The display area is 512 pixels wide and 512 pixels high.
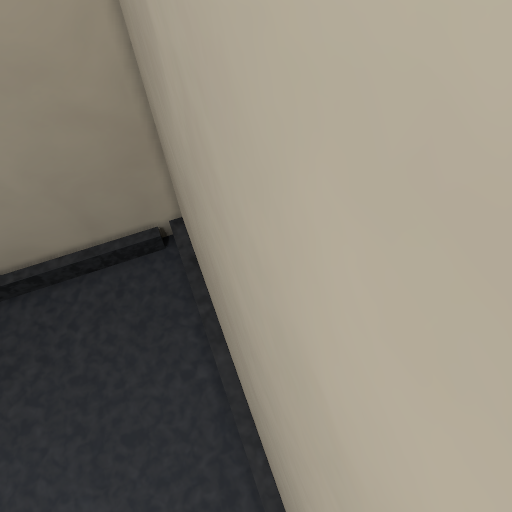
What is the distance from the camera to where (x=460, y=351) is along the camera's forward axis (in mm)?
88

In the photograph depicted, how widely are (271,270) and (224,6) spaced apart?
0.464 feet

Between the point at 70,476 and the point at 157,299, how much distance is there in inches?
27.05

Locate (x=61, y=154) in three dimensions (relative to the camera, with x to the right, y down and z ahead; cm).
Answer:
(-60.8, -31.7, 134.1)

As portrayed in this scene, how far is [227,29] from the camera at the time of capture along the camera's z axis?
7.08 inches

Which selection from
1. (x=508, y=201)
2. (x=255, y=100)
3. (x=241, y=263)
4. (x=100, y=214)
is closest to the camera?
(x=508, y=201)

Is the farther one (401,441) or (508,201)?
(401,441)

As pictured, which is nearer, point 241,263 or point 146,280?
point 241,263

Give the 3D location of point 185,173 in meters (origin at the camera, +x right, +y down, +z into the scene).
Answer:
(-0.120, -0.141, 0.731)

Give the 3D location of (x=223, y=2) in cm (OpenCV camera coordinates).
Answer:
(-1.3, -10.2, 17.3)

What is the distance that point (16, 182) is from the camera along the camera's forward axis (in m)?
1.37

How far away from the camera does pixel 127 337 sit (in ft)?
5.55

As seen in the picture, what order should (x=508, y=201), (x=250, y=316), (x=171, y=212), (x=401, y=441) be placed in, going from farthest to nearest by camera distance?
(x=171, y=212), (x=250, y=316), (x=401, y=441), (x=508, y=201)

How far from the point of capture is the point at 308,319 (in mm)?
208

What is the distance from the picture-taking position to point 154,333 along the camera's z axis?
5.571 feet

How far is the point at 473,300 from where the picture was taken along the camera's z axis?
0.08 m

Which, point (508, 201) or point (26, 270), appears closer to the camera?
point (508, 201)

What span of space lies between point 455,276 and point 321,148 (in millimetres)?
58

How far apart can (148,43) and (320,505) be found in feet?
1.98

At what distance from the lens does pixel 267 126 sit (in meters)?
0.17

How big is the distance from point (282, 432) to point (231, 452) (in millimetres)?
1054

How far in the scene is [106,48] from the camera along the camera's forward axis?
3.653 feet

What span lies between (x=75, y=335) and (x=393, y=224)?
1795 millimetres
